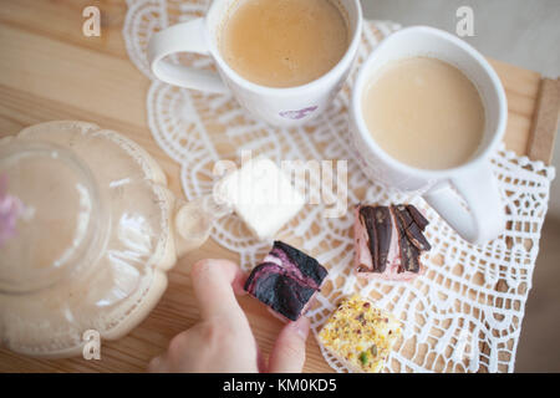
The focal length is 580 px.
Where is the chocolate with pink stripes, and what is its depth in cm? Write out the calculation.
Location: (286, 280)
Endpoints: (248, 291), (325, 269)
Span in pixels = sqrt((325 - 248)^2 + (291 - 269)^2) = 80 px
Physical span: about 4.3 cm
Distance = focal length * physical span / span in pixels = 580 * 4.3 / 80 = 31.2 cm
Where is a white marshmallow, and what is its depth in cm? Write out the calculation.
Location: (260, 197)
Endpoints: (228, 174), (291, 217)
Span in pixels = sqrt((291 - 228)^2 + (217 - 174)^2) = 76 px
Physical span: about 4.1 cm
Distance = focal length * physical span / span in pixels = 580 * 4.1 / 76 = 31.3 cm
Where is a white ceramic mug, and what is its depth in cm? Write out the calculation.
Location: (453, 178)
Endpoints: (403, 29), (476, 243)
Span in pixels = sqrt((476 - 403)^2 + (243 - 29)^2) = 226 px
Physical span: about 10.9 cm
Distance = focal length * physical span / span in pixels = 580 * 10.9 / 226 = 28.0 cm
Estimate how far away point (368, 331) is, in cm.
30.5
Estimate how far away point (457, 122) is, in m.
0.289
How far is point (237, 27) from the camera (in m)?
0.298
